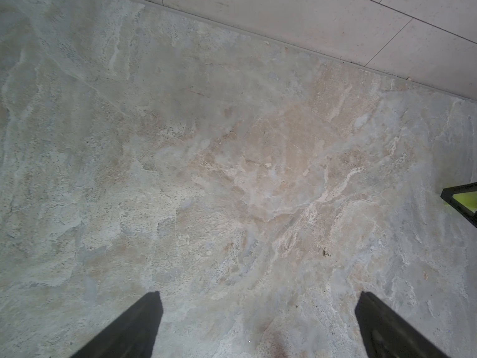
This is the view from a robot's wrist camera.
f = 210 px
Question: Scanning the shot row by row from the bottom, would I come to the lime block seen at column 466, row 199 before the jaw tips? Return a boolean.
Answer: false

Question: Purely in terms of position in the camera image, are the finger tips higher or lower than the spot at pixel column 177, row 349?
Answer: higher

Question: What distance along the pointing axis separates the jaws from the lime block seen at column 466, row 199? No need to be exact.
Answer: ~23 centimetres

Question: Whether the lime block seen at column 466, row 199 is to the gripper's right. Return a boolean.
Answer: true

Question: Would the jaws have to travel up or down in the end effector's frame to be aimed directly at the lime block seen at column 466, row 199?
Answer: down

